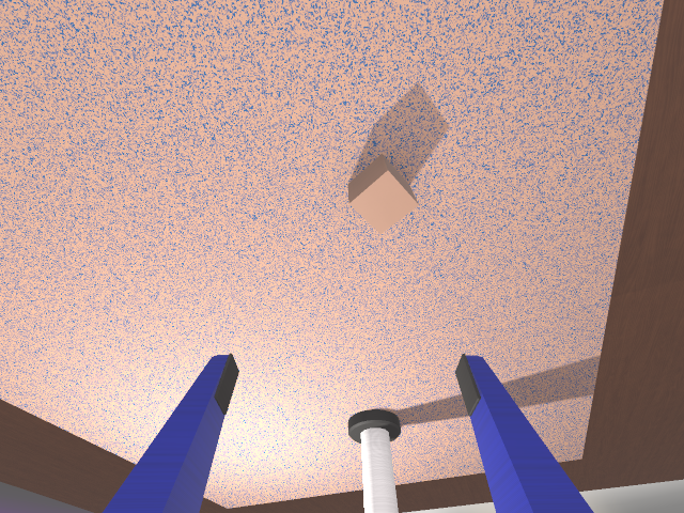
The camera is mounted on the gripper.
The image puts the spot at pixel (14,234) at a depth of 29 cm.
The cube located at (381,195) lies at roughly 23 cm from the camera.
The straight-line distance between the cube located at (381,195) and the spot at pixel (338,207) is 6 cm.
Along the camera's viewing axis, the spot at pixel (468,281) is 33 cm out.
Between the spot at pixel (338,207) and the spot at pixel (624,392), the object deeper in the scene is the spot at pixel (624,392).
